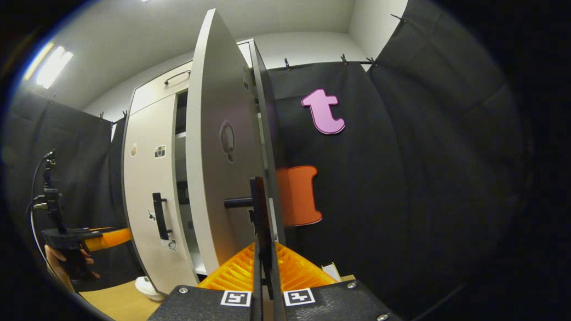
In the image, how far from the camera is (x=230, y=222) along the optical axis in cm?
15.0

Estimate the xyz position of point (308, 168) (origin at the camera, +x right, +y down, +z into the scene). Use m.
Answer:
(0.114, 0.046, 0.848)

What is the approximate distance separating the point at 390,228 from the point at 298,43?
2151 millimetres

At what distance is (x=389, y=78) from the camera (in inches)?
31.30

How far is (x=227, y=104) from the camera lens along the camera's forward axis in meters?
0.20

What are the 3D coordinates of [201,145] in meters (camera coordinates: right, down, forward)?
(-0.065, -0.014, 0.126)

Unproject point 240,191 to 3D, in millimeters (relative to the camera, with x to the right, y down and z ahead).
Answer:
(-51, 40, 192)

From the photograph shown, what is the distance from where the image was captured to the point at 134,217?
0.33 m

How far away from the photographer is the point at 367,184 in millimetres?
799

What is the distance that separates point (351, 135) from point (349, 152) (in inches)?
4.15

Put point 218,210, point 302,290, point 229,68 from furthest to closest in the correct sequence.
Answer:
point 229,68 → point 218,210 → point 302,290

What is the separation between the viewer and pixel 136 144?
0.38 m

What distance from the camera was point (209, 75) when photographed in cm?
15.3

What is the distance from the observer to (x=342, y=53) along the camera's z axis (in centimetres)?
154.8

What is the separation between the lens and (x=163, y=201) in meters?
0.33

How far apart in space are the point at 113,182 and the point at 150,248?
88.6 centimetres

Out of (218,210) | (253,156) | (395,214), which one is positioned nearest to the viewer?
(218,210)

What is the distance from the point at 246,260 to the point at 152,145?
0.44 metres

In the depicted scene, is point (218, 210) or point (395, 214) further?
point (395, 214)

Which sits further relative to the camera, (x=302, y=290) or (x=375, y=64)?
(x=375, y=64)

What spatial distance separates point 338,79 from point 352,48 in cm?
121.9

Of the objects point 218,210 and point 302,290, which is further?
point 218,210

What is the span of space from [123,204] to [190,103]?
0.50m
